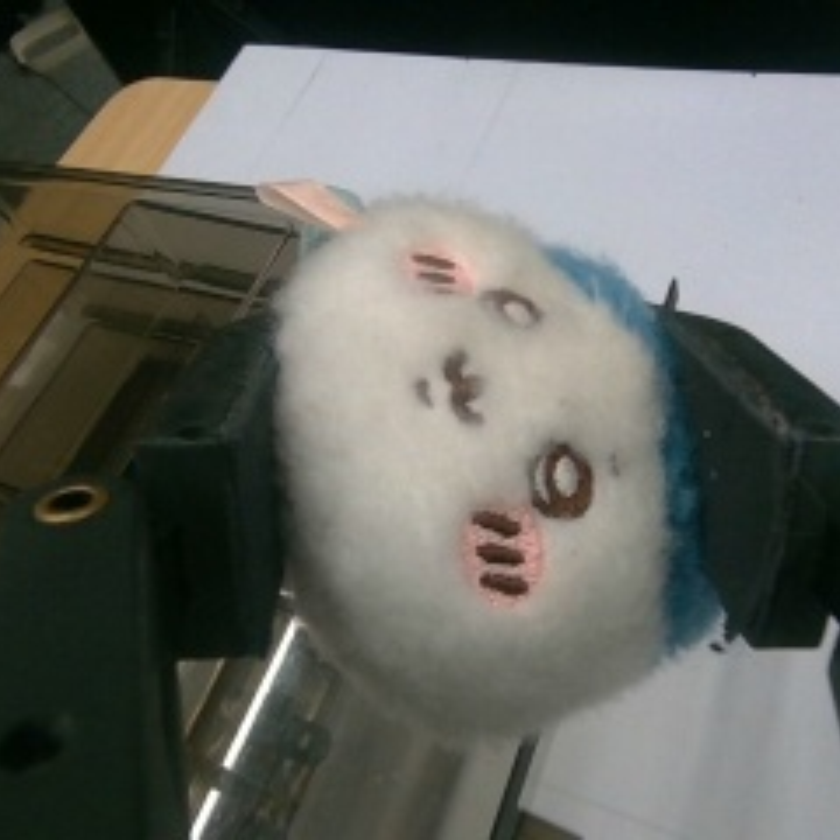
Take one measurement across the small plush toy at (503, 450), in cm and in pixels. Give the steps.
True size: about 5.0 cm
Edge pixels: (284, 469), (685, 435)
Size in pixels = sqrt((685 - 284)^2 + (469 - 435)^2) = 402 px
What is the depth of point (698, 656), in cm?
20.3
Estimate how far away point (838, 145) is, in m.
0.280
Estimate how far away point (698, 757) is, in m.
0.191
